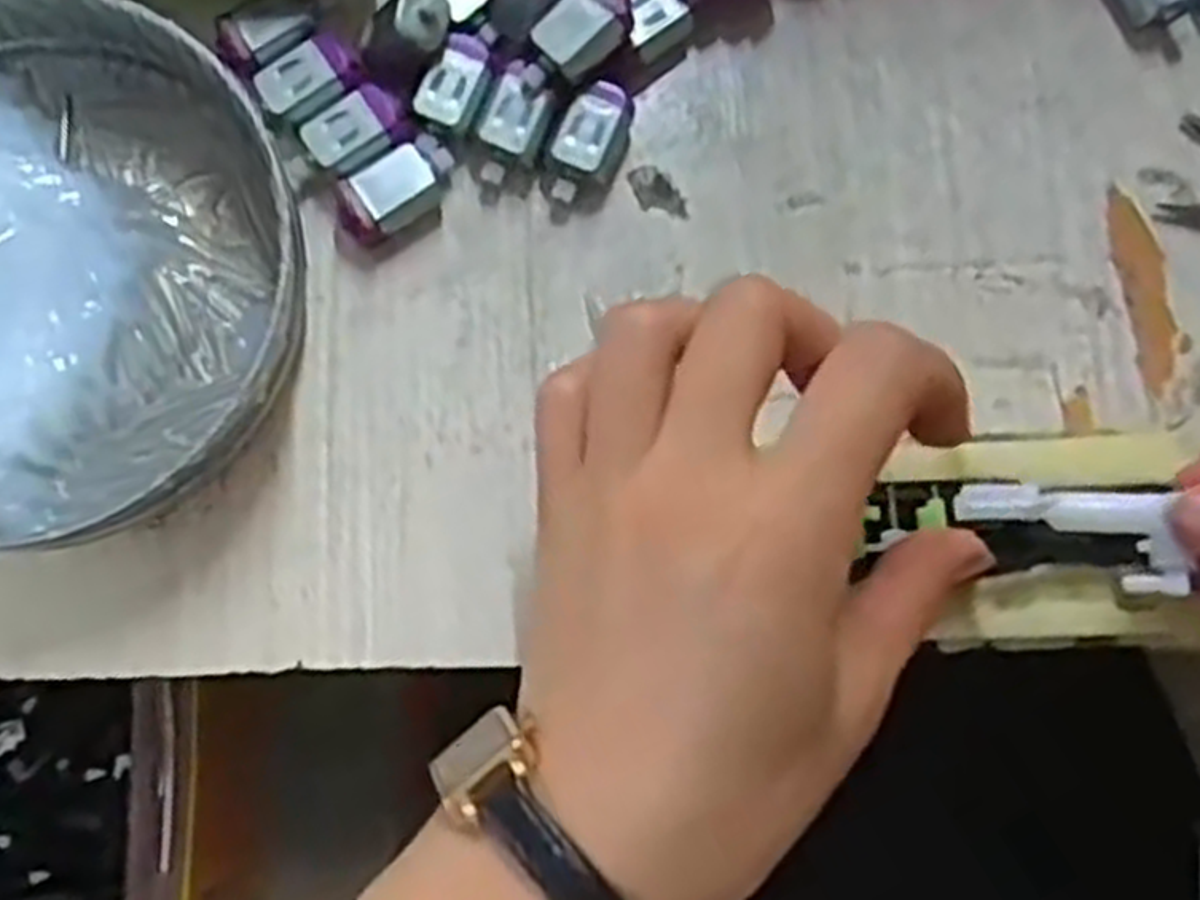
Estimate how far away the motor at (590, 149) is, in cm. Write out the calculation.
Opposite edges: (618, 86), (563, 200)
Actual size ≈ 3.5 cm
Apparent size = √((618 − 563)² + (200 − 86)²) = 127 px
Focal length ≈ 1220 px
Distance from the camera = focal length × actual size ÷ apparent size = 1220 × 3.5 ÷ 127 = 33.6 cm
